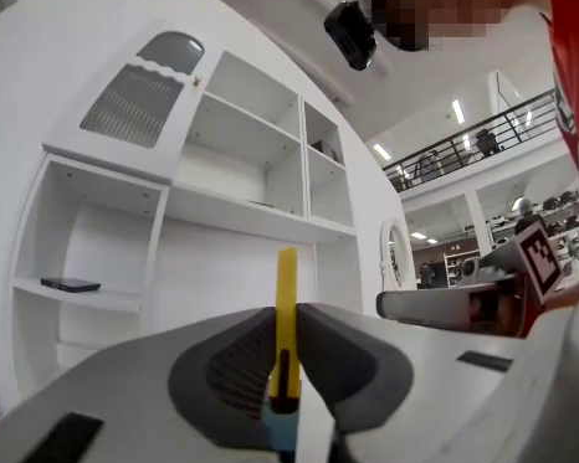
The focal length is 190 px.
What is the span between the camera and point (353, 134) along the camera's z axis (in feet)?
5.627

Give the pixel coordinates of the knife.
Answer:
(288,320)

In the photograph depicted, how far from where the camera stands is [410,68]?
9.059 feet

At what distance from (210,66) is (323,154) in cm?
52.0

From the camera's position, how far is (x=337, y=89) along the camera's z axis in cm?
357.0

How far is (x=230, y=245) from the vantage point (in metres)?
0.634

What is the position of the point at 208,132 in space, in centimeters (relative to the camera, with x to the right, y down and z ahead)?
(-27.4, -34.1, 55.3)

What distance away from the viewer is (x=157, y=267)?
46.1 cm

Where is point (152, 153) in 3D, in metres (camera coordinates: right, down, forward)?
(-0.273, -0.156, 0.298)

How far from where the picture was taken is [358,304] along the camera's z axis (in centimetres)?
67.6

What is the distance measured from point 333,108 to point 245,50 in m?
0.966

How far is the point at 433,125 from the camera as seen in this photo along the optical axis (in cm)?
353.3

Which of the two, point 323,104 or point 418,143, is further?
point 418,143

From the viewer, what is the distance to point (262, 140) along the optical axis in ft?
2.042

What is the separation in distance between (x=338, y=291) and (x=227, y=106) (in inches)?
30.41

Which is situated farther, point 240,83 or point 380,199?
point 380,199

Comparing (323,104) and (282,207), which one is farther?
(323,104)

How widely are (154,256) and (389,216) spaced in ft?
6.396
